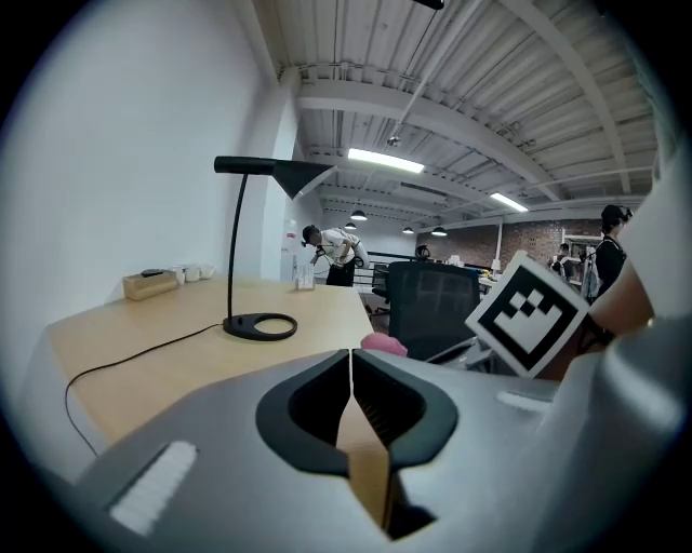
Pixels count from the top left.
How far back from the lens is the spot at pixel column 276, row 167? Give it in centimetres. Tell me briefly. That's 35.2cm.
please estimate depth for the spot at pixel column 260, row 287
Give it in centimetres. Tell me briefly. It's roughly 78.4cm from the lens.
does the spot at pixel column 234, row 360 sit closer to the lens than the spot at pixel column 363, row 179 does yes
what is distance of the spot at pixel column 396, row 238 to the camera
Give it in centimetres. Tell me briefly. Around 496.1cm.
Find the real distance, not the image one, between the spot at pixel column 396, row 238 and the spot at pixel column 260, row 287. Give it in centimetres. Tell me briefly. They're about 476.6cm apart.
Looking at this photo, is the spot at pixel column 330, row 148 or the spot at pixel column 281, row 331 farther from where the picture was taken? Tell me briefly. The spot at pixel column 330, row 148 is the more distant one.
